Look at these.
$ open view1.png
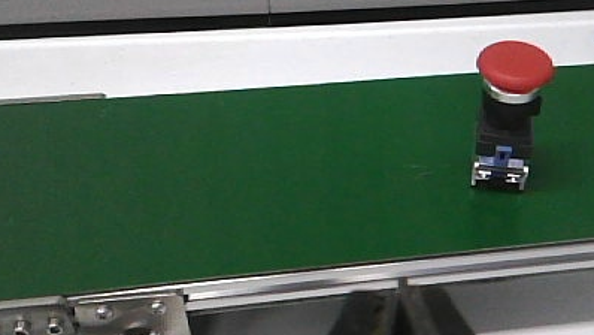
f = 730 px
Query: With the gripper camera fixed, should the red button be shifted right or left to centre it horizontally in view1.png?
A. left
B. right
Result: A
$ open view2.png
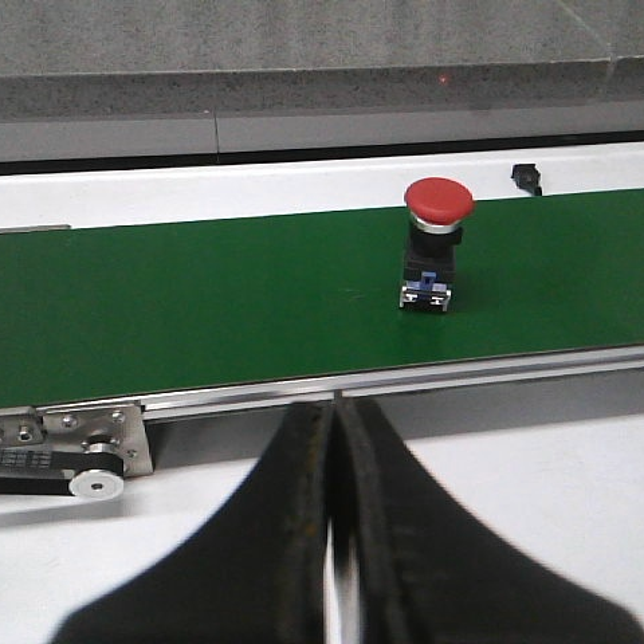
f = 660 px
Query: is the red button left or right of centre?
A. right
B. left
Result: A
